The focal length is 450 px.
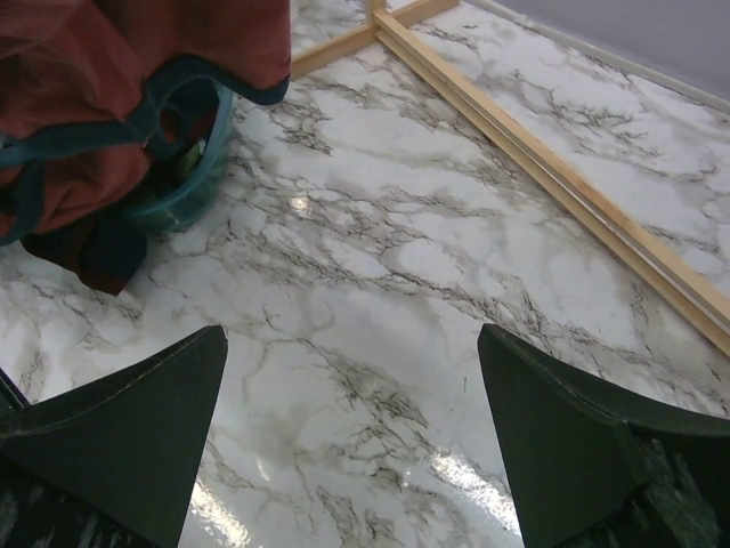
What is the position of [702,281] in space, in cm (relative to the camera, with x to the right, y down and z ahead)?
(27.9, 0.4, 37.0)

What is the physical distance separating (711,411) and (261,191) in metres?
0.467

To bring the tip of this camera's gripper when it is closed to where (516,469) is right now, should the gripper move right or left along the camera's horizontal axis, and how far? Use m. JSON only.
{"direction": "right", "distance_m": 0.044}

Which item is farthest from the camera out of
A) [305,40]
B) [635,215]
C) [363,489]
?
[305,40]

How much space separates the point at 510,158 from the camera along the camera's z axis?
19.47 inches

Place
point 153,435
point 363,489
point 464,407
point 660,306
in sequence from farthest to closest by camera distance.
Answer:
point 660,306 > point 464,407 > point 363,489 > point 153,435

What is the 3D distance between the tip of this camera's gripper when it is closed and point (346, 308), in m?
0.274

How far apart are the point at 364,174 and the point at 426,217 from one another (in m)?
0.087

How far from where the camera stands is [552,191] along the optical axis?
0.457 metres

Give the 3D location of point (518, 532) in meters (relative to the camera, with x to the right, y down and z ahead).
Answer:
(0.113, 0.192, 0.333)

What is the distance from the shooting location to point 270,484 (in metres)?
0.356

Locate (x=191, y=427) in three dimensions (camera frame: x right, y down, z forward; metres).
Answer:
(-0.048, 0.041, 0.121)

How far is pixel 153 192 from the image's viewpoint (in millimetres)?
430

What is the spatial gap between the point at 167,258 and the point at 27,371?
159mm

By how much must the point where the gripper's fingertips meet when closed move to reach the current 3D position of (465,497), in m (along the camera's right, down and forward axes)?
(0.082, 0.152, 0.197)

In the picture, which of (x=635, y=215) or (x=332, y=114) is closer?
(x=635, y=215)

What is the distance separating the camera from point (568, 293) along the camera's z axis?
1.373 ft

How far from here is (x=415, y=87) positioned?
55.3cm

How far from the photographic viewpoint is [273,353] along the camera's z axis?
40.6 centimetres

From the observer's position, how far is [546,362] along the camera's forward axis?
0.107m

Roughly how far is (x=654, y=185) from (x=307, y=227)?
1.215 ft

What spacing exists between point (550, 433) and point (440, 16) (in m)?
0.657

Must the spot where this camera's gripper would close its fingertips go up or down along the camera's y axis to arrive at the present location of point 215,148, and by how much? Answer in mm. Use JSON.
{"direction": "up", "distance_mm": 138}

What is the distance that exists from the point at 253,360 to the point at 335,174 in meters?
0.221

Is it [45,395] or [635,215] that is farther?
[635,215]

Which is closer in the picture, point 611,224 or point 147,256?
point 611,224

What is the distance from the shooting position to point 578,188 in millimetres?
420
